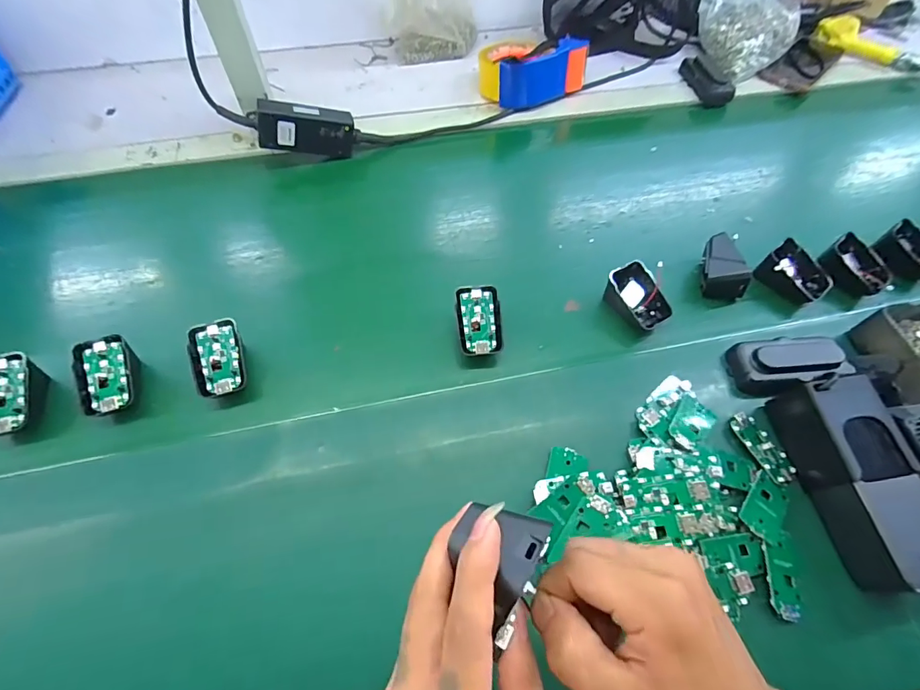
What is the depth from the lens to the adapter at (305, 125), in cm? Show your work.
Edges: (256, 122), (354, 137)
Real size across the view ≈ 12.7 cm
Size in the image = √((354 - 256)² + (137 - 122)²) = 99 px
Focal length ≈ 450 px
Distance = focal length × real size / size in the image = 450 × 12.7 / 99 = 57.7 cm
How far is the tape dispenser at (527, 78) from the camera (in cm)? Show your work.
Edges: (479, 79), (585, 69)
Real size across the view ≈ 16.2 cm
Size in the image = √((585 - 479)² + (79 - 69)²) = 106 px
Distance = focal length × real size / size in the image = 450 × 16.2 / 106 = 68.8 cm
